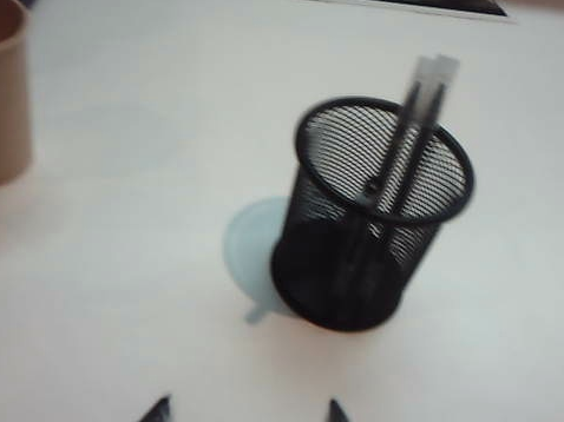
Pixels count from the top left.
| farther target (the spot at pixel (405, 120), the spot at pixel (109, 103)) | spot at pixel (109, 103) |
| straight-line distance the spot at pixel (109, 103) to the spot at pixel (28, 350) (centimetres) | 20.0 |
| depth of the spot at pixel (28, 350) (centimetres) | 26.3 |
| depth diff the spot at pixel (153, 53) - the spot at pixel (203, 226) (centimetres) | 11.9 |
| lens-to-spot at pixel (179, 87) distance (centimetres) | 42.8 |
